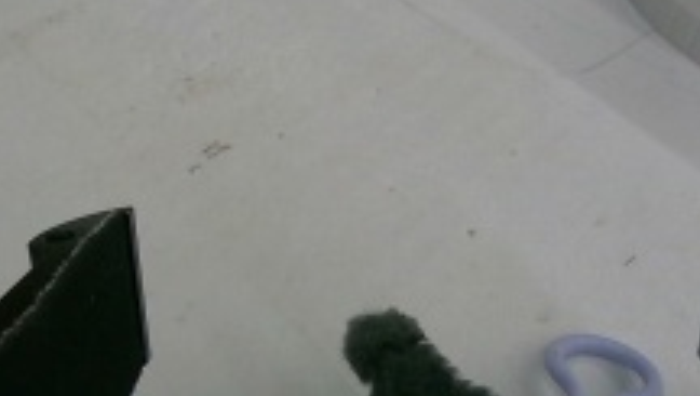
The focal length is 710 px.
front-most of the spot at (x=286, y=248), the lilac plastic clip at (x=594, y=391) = lilac plastic clip at (x=594, y=391)
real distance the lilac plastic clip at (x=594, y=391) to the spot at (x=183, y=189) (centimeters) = 12.4
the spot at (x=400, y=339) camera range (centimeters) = 13.2
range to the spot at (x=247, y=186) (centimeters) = 20.7
